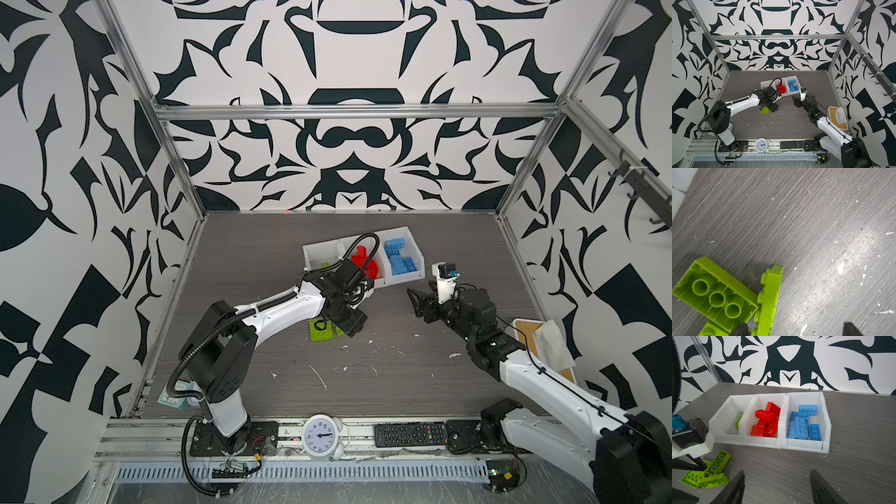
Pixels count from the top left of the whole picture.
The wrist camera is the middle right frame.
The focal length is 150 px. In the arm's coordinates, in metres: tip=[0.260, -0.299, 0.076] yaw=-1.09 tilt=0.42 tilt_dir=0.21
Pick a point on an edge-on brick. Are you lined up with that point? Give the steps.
Edge-on brick: at (768, 304)
Spot straight below the gripper: (785, 294)
Error right in the image: about -0.015 m
Error up in the image: about 0.004 m
Image right, in the arm's axes = (cos(yaw), sin(yaw)) = (cos(-1.09), sin(-1.09)) = (0.462, -0.887)
Image up, in the arm's axes = (-sin(yaw), cos(yaw)) = (0.887, 0.462)
Move = error right * image right + error up * image up = -0.015 * (0.462, -0.887) + 0.004 * (0.887, 0.462) = (-0.003, 0.015) m
New position = tip + move = (0.260, -0.299) + (-0.003, 0.015) = (0.257, -0.284) m
Length of the move = sqrt((-0.003)^2 + 0.015^2) = 0.015 m
Lined up (within 0.02 m)? 0.015 < 0.02, so yes
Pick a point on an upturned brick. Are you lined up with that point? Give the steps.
Upturned brick: at (714, 298)
Spot straight below the gripper: (785, 294)
Error right in the image: about -0.062 m
Error up in the image: about 0.007 m (as if seen from straight overhead; perspective puts the point's pixel below the landing spot)
Image right, in the arm's axes = (cos(yaw), sin(yaw)) = (cos(-1.09), sin(-1.09)) = (0.462, -0.887)
Image up, in the arm's axes = (-sin(yaw), cos(yaw)) = (0.887, 0.462)
Move = error right * image right + error up * image up = -0.062 * (0.462, -0.887) + 0.007 * (0.887, 0.462) = (-0.022, 0.058) m
New position = tip + move = (0.260, -0.299) + (-0.022, 0.058) = (0.238, -0.241) m
Length of the move = sqrt((-0.022)^2 + 0.058^2) = 0.062 m
Lined up (within 0.02 m)? 0.062 >= 0.02, so no
